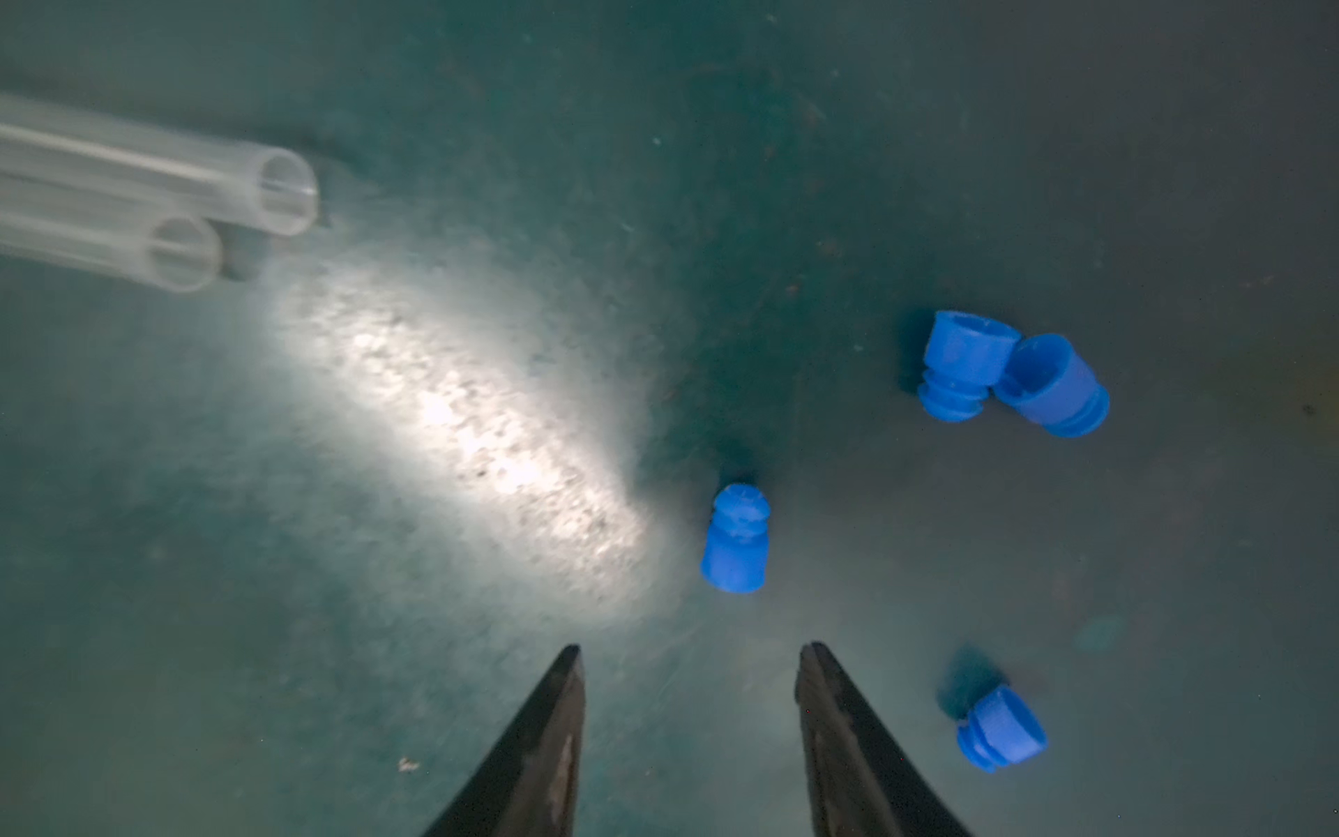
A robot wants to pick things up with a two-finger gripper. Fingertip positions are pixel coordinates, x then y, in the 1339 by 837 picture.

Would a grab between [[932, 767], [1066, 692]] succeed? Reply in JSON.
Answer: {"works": true}

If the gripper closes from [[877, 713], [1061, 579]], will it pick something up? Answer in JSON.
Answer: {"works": false, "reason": "misses"}

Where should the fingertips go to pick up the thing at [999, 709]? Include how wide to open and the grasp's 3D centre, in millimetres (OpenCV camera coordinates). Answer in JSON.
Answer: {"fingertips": [[936, 670], [1040, 763]], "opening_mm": 51, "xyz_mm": [90, 86, 139]}

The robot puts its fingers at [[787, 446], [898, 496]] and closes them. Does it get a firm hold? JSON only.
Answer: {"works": false, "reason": "misses"}

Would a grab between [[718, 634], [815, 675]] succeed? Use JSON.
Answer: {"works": false, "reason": "misses"}

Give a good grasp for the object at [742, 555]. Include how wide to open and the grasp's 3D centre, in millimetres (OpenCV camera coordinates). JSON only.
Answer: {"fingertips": [[660, 518], [807, 527]], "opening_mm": 37, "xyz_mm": [12, 27, 119]}

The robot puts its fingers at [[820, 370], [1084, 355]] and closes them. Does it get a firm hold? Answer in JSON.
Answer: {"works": false, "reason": "blocked"}

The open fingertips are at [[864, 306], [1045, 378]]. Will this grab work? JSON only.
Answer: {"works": false, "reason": "blocked"}

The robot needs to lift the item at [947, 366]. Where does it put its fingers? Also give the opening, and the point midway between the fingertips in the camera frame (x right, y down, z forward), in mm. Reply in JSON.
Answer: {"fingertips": [[920, 469], [985, 239]], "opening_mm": 50, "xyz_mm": [60, -10, 107]}

